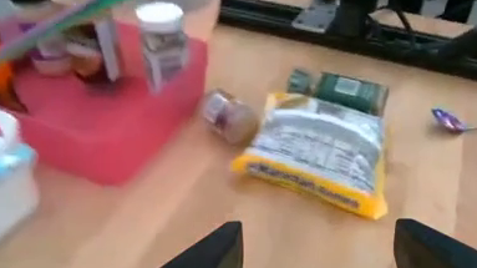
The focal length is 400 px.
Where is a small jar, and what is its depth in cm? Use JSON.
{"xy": [160, 15], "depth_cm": 39.4}
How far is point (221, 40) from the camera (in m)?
0.593
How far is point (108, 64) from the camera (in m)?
0.457
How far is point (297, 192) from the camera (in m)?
0.377
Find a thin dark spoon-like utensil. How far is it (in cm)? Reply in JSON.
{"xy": [447, 121], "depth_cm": 45.0}
